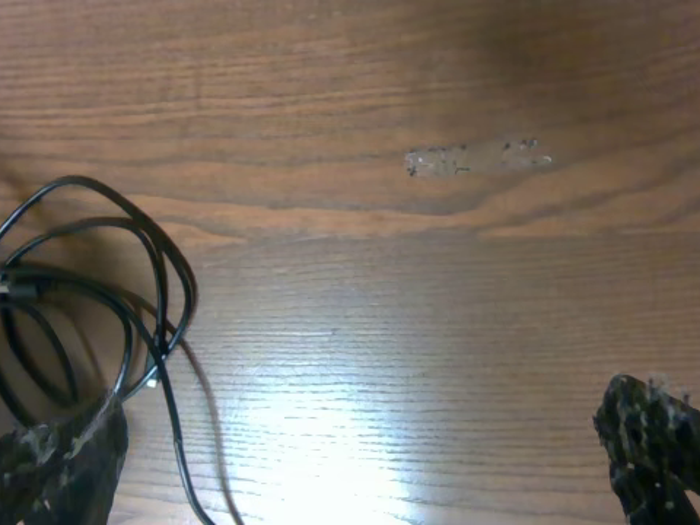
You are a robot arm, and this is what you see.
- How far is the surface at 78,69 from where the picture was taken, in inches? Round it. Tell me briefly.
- I'd say 12 inches.
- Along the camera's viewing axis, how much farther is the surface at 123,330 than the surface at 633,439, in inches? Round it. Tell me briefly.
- 9 inches more distance.
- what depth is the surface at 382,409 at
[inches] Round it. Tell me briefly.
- Roughly 11 inches from the viewpoint.
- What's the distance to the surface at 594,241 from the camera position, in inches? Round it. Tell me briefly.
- About 10 inches from the camera.
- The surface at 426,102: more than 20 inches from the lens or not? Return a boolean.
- False
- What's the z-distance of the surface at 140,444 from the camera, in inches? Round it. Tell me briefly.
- Maybe 12 inches.
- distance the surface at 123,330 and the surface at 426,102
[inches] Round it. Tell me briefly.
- I'd say 9 inches.
